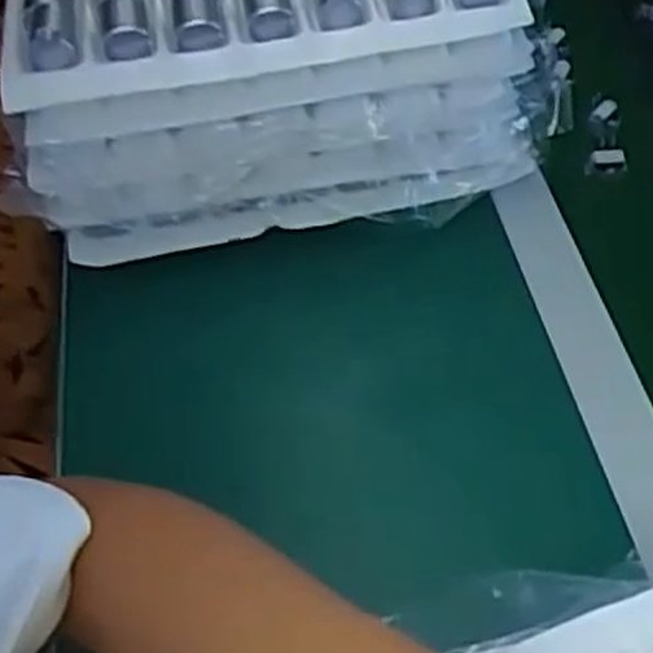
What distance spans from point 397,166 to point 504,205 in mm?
80

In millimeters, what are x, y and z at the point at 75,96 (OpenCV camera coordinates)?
(-149, -138, 601)

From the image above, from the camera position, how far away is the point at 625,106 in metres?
0.766

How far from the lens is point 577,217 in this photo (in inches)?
28.33

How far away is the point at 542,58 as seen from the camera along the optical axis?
2.043 ft

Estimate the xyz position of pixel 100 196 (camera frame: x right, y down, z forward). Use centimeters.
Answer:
(-14.4, -8.4, 64.6)

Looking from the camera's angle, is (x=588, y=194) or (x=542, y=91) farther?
(x=588, y=194)

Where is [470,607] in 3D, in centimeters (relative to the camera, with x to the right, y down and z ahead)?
(6.9, 13.4, 47.9)

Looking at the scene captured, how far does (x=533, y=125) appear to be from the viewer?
25.57 inches

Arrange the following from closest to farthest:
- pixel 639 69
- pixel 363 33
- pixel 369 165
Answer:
pixel 363 33 < pixel 369 165 < pixel 639 69

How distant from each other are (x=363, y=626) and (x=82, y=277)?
0.359m

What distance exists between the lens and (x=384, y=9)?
61.6cm

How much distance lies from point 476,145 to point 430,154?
31mm

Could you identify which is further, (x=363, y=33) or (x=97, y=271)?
(x=97, y=271)

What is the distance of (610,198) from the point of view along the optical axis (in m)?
0.709

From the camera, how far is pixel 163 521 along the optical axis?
0.453m

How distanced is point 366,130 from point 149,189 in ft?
0.475

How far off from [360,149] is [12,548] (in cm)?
34.9

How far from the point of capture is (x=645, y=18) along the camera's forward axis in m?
0.828

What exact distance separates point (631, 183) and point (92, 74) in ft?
1.242

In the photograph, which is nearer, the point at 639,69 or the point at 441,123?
the point at 441,123

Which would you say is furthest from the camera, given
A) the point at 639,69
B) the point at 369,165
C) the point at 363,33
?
the point at 639,69

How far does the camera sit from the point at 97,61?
62.1cm
